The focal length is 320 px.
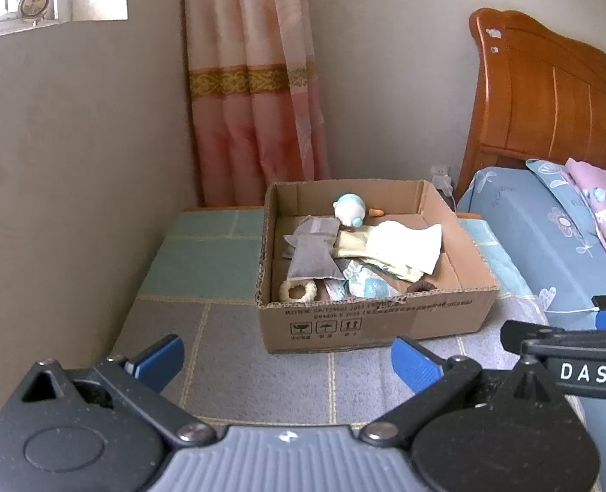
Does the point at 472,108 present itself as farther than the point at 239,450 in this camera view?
Yes

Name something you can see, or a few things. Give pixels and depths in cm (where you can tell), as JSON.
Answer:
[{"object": "round pale-blue plush toy", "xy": [349, 208], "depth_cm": 46.2}, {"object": "wooden headboard", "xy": [549, 99]}, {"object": "pink curtain", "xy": [253, 102], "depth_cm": 68.5}, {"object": "white folded cloth", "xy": [405, 240], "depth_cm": 45.1}, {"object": "open cardboard box", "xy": [377, 321], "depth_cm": 30.2}, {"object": "patchwork cloth", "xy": [206, 266], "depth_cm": 43.6}]

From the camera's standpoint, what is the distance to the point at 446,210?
0.422m

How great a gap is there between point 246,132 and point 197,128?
118 mm

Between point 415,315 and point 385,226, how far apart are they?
0.668 feet

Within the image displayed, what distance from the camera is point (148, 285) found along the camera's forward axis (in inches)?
15.97

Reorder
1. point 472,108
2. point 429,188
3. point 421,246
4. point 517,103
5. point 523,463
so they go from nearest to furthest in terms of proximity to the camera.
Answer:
point 523,463 < point 421,246 < point 429,188 < point 517,103 < point 472,108

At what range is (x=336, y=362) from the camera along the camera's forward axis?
1.052 ft

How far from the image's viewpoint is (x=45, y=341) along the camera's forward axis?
21.8 centimetres

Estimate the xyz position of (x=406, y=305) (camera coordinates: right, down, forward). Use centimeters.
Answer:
(10.0, 5.6, 29.1)

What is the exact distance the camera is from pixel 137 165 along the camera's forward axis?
0.442 meters

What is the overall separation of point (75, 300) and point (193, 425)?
31.0cm

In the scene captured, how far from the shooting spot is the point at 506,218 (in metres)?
0.862

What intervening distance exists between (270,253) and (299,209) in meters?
0.140

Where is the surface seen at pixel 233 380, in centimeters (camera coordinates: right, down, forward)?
(-7.1, 13.7, 30.2)

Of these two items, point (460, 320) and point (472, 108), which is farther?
point (472, 108)

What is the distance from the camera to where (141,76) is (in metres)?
0.424

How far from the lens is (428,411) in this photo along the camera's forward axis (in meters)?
0.065
